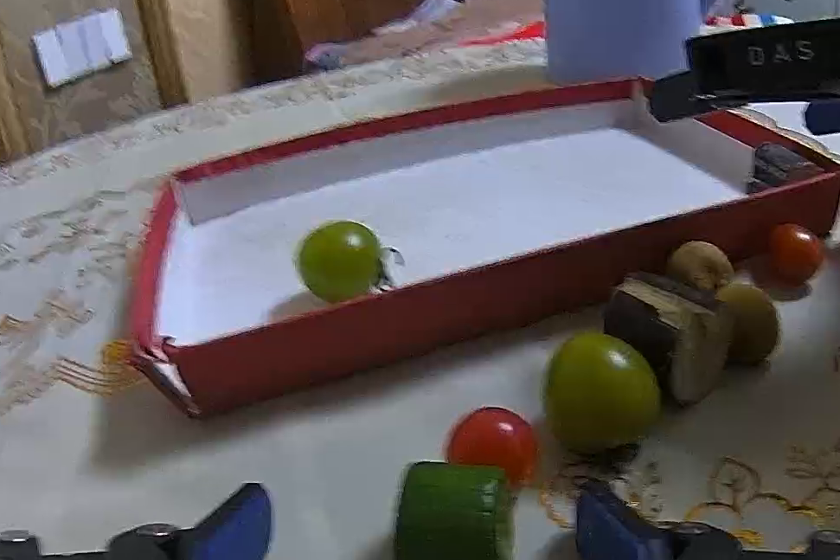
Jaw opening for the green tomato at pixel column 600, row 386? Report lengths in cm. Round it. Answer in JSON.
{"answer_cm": 3}

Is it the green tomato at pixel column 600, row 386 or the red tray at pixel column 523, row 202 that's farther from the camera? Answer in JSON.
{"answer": "red tray"}

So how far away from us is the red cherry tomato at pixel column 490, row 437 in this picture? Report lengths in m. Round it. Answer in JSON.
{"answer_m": 0.16}

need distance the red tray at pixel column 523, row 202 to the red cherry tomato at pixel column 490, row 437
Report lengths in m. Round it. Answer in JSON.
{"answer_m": 0.20}

